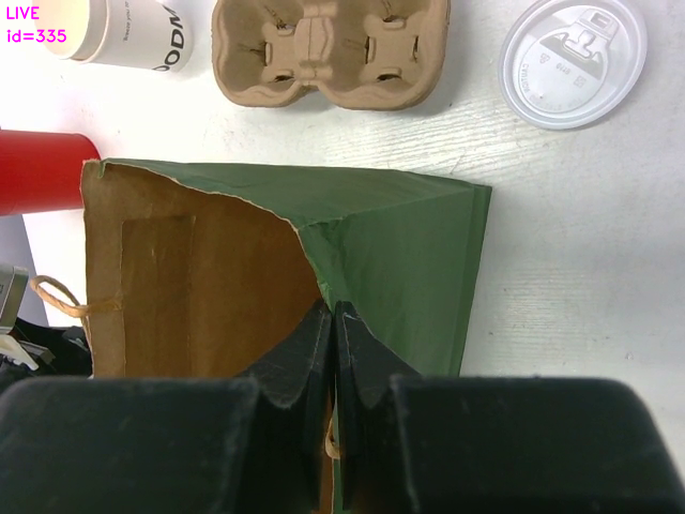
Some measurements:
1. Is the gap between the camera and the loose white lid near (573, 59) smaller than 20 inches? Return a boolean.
True
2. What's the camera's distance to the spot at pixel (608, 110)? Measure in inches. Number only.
11.4
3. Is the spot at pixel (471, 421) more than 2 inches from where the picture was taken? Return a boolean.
False
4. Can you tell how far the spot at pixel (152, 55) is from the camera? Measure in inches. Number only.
17.0
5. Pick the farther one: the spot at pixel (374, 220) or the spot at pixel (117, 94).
spot at pixel (117, 94)
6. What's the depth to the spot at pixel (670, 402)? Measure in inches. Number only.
12.4
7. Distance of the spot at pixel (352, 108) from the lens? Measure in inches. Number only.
13.3
